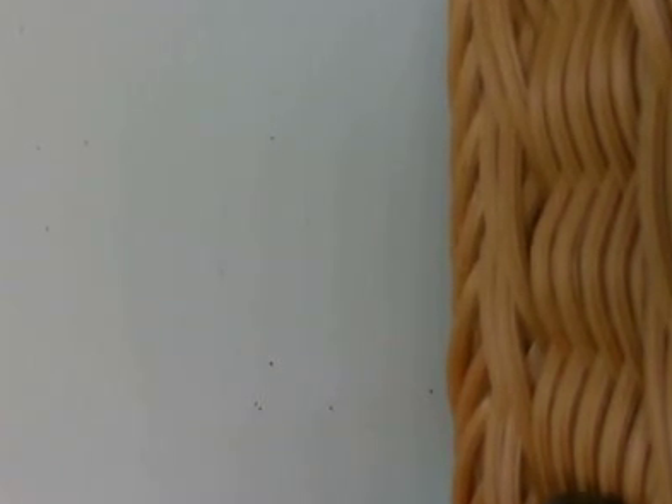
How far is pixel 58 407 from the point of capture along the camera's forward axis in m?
0.19

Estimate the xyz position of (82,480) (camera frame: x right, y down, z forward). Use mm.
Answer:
(-46, 42, 189)

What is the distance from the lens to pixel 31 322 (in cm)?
18.5

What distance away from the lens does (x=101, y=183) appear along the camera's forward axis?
0.624 ft

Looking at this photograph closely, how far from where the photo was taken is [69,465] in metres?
0.19

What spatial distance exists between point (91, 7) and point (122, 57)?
0.033 ft

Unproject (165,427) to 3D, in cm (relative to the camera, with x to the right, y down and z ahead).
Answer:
(-3.2, 3.3, 19.7)

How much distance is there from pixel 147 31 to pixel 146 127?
18 mm

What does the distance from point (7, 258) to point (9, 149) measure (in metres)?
0.02

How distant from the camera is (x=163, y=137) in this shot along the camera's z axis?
0.642 ft

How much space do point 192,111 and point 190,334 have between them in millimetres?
42

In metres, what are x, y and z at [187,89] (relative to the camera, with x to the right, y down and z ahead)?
(-0.028, -0.031, 0.198)

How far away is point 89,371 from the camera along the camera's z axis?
19.0cm

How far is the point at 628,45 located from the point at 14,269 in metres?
0.12

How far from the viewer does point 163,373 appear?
0.20 m

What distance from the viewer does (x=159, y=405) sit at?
19.7cm

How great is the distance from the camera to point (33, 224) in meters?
0.18

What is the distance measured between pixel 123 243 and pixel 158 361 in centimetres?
2.3
